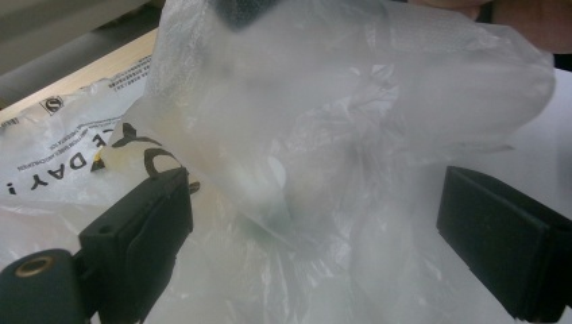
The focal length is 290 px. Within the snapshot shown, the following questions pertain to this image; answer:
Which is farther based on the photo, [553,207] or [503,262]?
[553,207]

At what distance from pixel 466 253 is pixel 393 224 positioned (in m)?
0.147

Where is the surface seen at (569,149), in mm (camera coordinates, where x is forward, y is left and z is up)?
(289, -284, 12)

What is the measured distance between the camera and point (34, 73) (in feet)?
4.312

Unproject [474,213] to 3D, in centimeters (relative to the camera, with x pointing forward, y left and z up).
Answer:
(8.1, -5.3, -1.5)

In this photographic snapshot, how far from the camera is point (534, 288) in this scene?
6.4cm

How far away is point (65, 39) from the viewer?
127.7 cm

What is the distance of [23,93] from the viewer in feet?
4.276

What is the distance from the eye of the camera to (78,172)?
0.240 meters

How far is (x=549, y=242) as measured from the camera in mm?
61

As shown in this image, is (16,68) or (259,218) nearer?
(259,218)

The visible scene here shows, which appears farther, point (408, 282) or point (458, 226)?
point (408, 282)

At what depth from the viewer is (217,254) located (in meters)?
0.211

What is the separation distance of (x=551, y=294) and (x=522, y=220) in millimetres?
16

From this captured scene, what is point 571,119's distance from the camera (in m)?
0.315

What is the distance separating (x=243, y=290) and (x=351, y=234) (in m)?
0.088
